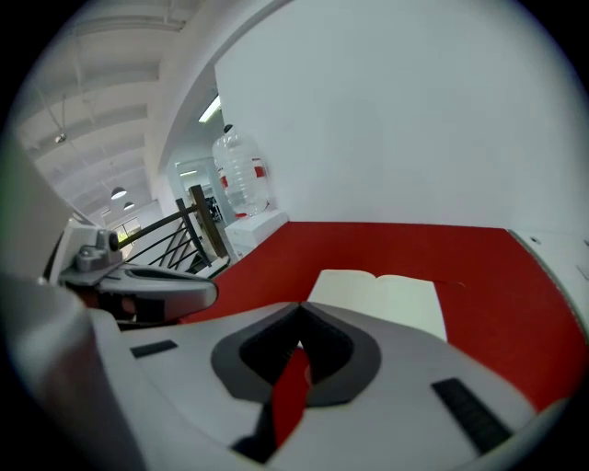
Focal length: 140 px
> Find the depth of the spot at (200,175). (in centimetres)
373.9
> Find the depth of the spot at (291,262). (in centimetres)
48.4
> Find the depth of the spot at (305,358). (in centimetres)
20.3
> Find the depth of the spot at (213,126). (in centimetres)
287.2
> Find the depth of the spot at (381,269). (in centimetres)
35.3
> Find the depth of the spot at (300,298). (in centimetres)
33.6
